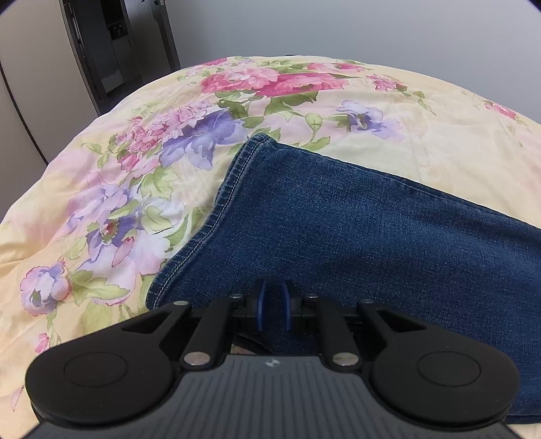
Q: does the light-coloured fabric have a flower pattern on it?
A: yes, it's printed with flowers.
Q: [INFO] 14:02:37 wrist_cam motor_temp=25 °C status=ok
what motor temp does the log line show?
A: the log shows a motor temp of 25 °c.
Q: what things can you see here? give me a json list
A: ["dark blue denim garment", "floral bedding", "grey wall", "black gripper"]
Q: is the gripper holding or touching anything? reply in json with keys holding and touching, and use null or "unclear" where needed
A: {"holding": null, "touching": "unclear"}
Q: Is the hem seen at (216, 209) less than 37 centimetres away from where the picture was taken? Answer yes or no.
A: Yes.
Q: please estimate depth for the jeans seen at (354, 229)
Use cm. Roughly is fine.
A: 17 centimetres.
